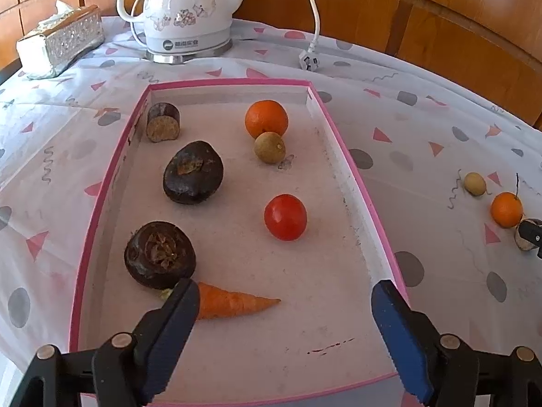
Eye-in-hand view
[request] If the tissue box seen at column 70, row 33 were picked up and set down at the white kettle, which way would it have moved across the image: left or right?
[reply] right
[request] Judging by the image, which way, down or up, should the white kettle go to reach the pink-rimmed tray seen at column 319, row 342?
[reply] down
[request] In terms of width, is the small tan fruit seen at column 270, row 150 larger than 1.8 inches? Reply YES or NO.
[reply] NO
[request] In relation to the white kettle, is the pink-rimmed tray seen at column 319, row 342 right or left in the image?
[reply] right
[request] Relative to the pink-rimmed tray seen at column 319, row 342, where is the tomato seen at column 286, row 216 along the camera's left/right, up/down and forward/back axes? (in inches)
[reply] left 0.8 / up 2.9 / forward 1.1
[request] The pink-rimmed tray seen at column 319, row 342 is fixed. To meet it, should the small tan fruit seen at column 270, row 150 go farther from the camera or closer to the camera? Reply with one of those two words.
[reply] closer
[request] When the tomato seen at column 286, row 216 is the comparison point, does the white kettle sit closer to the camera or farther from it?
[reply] farther
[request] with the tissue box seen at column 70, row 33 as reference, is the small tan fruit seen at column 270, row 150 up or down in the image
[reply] down
